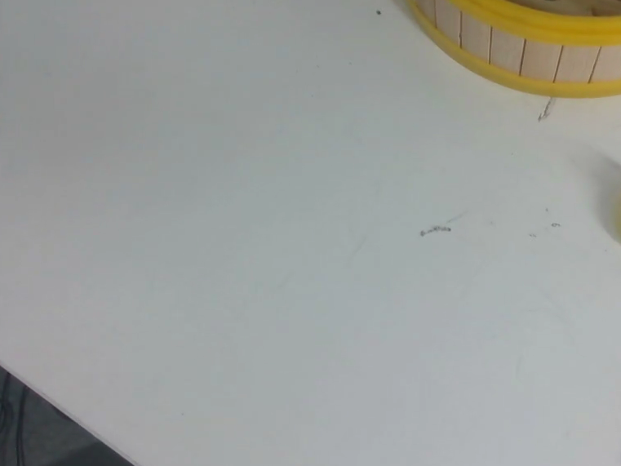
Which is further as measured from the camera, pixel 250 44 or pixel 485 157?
pixel 250 44

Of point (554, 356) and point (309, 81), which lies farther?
point (309, 81)

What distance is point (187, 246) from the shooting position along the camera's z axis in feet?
1.368

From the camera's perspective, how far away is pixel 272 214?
412 mm

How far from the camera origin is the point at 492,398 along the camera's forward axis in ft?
1.178

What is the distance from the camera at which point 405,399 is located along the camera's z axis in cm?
36.8

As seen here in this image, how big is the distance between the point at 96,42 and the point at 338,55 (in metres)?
0.148

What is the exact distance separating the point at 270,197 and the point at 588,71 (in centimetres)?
18.3

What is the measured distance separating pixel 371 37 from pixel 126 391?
23.8 cm

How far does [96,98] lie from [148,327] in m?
0.143

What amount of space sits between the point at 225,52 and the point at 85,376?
0.198 meters

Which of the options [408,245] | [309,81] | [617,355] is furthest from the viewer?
[309,81]

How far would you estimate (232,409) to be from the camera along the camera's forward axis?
38.5 centimetres

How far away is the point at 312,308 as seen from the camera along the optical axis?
15.43 inches

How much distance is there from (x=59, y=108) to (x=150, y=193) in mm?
81

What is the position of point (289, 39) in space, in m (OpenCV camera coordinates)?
(-0.012, -0.114, 0.443)

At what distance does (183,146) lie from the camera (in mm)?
436

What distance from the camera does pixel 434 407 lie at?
36.4 centimetres

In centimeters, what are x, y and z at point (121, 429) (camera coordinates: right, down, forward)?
(-9.5, 10.0, 39.5)

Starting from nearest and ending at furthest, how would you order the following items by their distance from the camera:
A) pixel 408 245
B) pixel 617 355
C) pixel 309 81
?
pixel 617 355, pixel 408 245, pixel 309 81

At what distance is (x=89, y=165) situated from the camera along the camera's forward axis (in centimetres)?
44.4

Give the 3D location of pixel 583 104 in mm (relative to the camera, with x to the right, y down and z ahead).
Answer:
(150, -71, 394)

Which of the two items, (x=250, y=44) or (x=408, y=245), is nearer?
(x=408, y=245)
